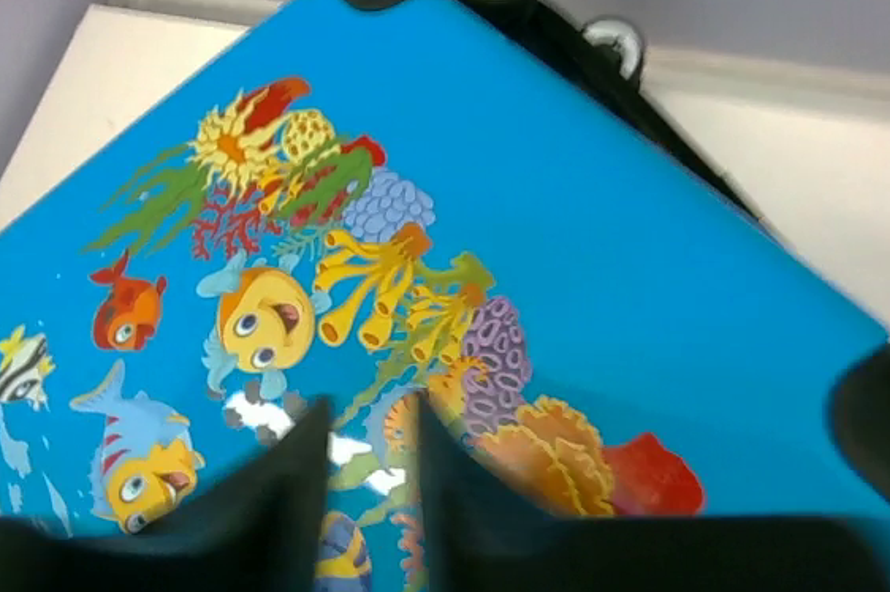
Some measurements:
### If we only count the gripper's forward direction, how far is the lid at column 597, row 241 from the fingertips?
2.9 in

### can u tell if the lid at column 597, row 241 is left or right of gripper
right

